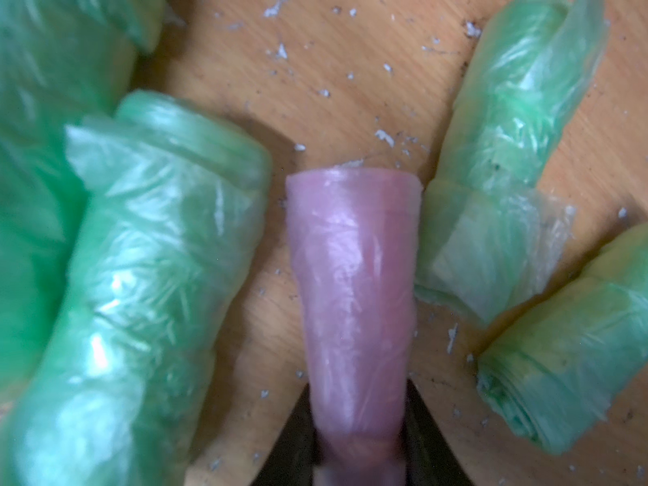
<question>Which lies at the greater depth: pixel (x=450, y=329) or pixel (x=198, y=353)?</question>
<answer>Pixel (x=450, y=329)</answer>
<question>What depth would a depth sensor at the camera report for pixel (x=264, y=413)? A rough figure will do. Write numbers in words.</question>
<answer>One hundred one millimetres</answer>
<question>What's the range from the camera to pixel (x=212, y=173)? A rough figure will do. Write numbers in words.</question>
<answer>Sixty-seven millimetres</answer>
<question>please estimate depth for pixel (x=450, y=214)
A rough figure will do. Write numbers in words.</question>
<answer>Seventy-nine millimetres</answer>
